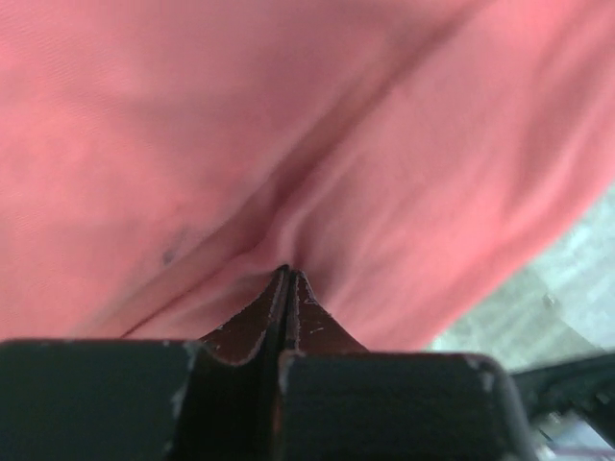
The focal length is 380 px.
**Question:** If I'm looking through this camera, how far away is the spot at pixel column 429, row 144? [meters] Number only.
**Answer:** 0.145

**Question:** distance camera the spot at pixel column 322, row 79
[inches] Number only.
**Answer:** 4.7

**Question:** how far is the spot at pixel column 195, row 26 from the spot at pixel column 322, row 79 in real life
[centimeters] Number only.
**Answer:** 4.1

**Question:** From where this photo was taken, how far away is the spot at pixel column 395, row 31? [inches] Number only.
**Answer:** 4.8

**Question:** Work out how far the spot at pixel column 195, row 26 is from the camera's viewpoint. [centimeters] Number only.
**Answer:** 10.1

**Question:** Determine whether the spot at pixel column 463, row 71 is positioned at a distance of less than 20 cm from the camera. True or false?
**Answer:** true

